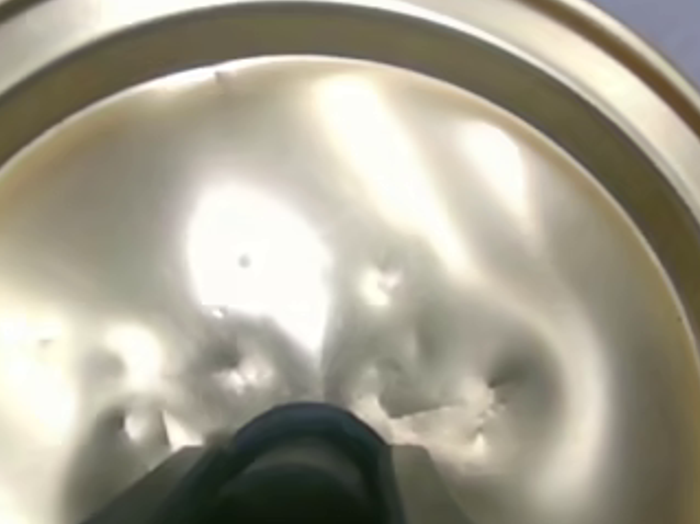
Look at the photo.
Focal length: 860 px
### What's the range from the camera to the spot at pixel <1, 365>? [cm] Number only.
14.7

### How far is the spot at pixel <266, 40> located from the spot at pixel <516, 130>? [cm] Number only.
4.7

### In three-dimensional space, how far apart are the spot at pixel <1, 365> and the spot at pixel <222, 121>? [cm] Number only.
5.6

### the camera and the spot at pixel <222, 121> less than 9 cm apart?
no

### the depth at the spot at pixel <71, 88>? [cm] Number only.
14.9

